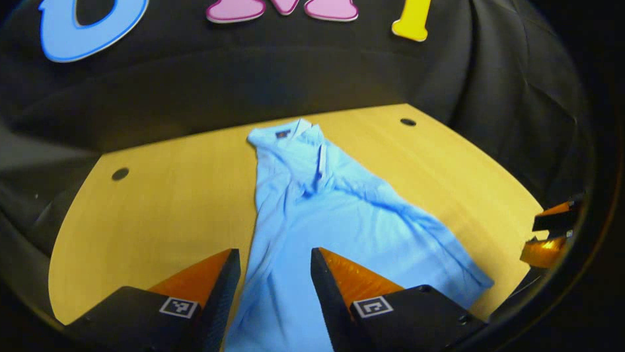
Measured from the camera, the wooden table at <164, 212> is 30.3 cm away.
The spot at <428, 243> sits 28.1 cm from the camera.
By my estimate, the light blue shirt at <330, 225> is 30.8 cm from the camera.
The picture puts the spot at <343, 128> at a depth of 55.5 cm.
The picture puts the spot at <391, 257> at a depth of 26.5 cm.
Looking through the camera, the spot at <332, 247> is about 28.0 cm away.
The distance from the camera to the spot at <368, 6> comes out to 34.9 cm.
